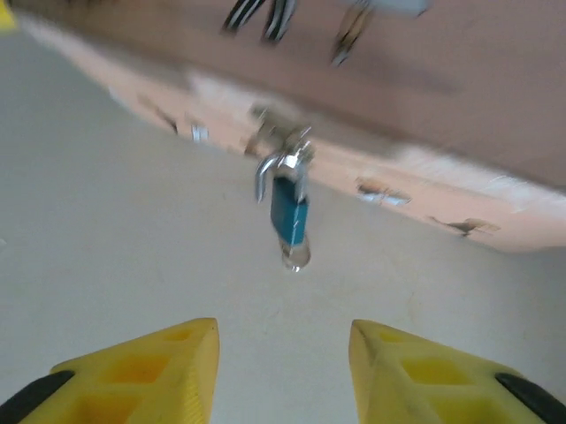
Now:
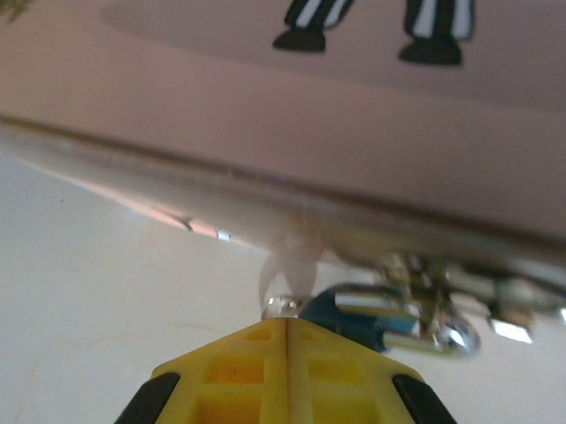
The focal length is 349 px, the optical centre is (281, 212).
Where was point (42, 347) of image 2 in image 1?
[101, 205]
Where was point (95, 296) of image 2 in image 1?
[135, 170]
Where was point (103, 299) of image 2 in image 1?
[141, 171]
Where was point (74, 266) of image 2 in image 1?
[118, 153]
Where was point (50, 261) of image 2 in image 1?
[100, 152]
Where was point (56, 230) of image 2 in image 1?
[101, 132]
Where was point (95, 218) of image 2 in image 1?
[130, 122]
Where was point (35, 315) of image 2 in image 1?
[93, 186]
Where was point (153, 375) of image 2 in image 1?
on the gripper
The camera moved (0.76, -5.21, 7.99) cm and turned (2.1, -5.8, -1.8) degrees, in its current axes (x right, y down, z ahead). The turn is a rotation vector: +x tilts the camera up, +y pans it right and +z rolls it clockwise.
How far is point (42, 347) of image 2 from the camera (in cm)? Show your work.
Match in image 1: (101, 205)
Lens distortion: small
With the camera's turn undone = (101, 205) rotated by (-2.1, 5.8, 1.8) degrees = (144, 213)
Disparity in y = 213 − 347 = -134 px
Pixels from centre = 213 − 212 = 1 px
Depth = (focal length × move down − pixels from centre × move ahead) ÷ disparity = (349 × (-5.21) − 1 × 7.99) ÷ (-134) = (-1818.29 − 7.99) ÷ (-134) = -1826.28 ÷ (-134) = 13.6 cm
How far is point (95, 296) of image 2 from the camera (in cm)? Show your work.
Match in image 1: (135, 170)
Lens distortion: small
With the camera's turn undone = (135, 170) rotated by (-2.1, 5.8, 1.8) degrees = (177, 180)
Disparity in y = 180 − 296 = -116 px
Pixels from centre = 180 − 212 = -32 px
Depth = (focal length × move down − pixels from centre × move ahead) ÷ disparity = (349 × (-5.21) − (-32) × 7.99) ÷ (-116) = (-1818.29 − (-255.68)) ÷ (-116) = -1562.61 ÷ (-116) = 13.5 cm
